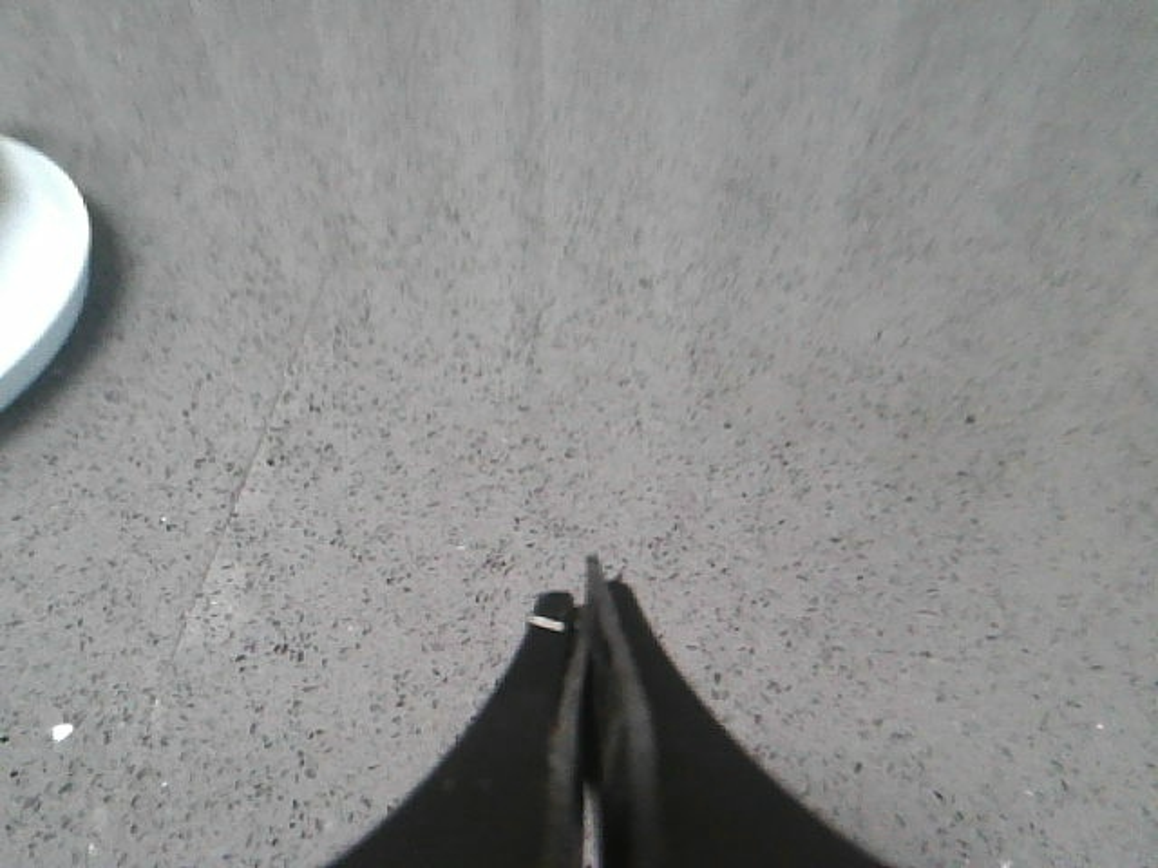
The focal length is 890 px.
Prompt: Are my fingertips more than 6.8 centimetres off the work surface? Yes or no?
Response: Yes.

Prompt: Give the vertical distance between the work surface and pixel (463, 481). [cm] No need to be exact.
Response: Approx. 0 centimetres.

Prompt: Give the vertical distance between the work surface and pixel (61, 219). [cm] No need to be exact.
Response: Approx. 2 centimetres.

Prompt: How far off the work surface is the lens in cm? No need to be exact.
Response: Approx. 24 centimetres.

